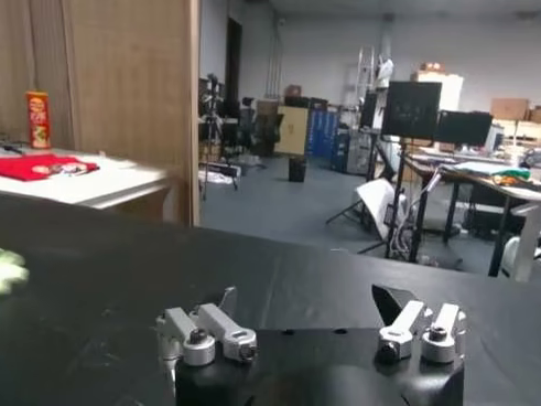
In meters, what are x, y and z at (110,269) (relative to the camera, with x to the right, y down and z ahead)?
(-0.214, 0.090, 0.495)

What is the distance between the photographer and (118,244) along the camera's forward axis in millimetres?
579

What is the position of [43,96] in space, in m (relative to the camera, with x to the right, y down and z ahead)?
(-0.837, -0.392, 1.377)

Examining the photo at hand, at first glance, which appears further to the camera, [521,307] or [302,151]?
[302,151]

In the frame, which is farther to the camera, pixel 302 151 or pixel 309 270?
pixel 302 151

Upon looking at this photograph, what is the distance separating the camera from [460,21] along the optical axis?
6.729 metres

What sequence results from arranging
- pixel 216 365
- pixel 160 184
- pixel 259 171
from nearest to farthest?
1. pixel 216 365
2. pixel 160 184
3. pixel 259 171

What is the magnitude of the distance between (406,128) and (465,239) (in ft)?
5.701

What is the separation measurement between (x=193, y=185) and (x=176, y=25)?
70.4cm

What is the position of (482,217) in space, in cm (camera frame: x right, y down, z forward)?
(210.8, 14.8, 348.8)

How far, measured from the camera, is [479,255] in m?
2.899

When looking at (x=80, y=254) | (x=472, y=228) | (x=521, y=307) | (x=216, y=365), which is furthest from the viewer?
(x=472, y=228)

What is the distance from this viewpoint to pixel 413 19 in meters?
6.907

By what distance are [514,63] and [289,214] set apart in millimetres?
5979

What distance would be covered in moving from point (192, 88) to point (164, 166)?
0.360 meters

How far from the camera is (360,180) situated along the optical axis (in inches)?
229.75

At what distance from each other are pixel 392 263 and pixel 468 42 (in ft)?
25.634

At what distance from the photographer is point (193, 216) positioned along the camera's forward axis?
117.9 cm

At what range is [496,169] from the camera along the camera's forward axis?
5.460 ft

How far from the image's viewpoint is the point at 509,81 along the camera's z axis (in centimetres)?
668.5

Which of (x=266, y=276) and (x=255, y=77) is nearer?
(x=266, y=276)

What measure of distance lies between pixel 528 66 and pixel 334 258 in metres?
8.100

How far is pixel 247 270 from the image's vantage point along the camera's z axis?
517 mm
